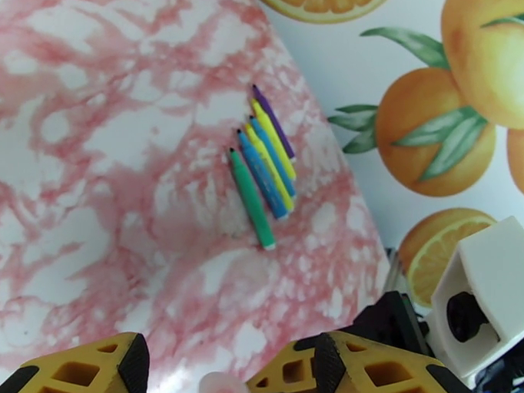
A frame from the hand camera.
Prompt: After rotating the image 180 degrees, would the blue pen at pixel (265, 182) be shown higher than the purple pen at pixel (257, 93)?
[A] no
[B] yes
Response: B

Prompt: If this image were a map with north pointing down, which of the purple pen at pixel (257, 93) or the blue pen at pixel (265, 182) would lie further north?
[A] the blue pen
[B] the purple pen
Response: A

